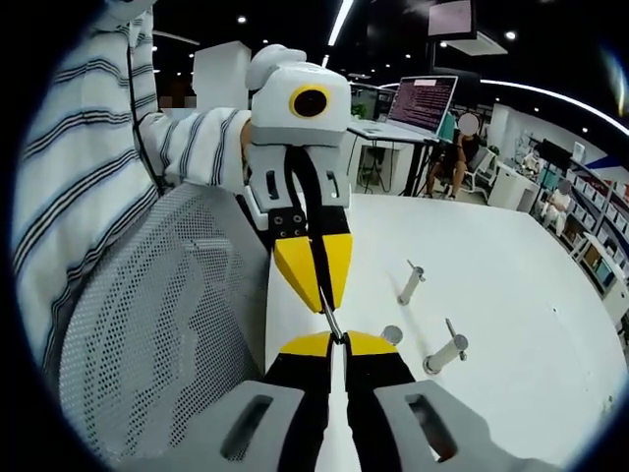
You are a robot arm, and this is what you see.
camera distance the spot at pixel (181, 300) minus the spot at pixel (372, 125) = -51 cm
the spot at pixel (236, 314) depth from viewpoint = 23 cm
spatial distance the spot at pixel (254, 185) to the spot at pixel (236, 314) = 17 cm
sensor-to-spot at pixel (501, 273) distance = 33 cm
